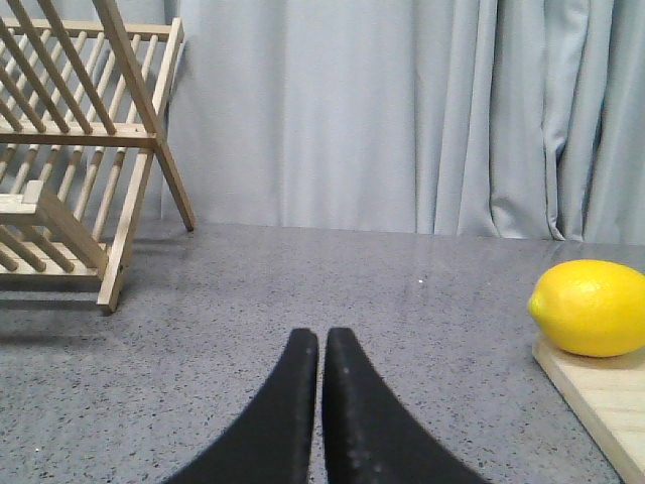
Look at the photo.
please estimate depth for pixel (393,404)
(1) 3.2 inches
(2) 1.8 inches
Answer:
1
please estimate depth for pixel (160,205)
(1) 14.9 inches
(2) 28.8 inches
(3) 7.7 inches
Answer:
2
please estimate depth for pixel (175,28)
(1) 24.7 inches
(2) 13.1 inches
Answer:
1
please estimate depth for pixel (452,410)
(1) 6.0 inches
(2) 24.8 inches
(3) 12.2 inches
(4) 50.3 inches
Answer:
3
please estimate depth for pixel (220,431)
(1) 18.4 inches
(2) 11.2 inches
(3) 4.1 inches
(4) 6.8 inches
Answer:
2
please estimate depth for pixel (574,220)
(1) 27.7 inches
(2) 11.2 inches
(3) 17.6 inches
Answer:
1
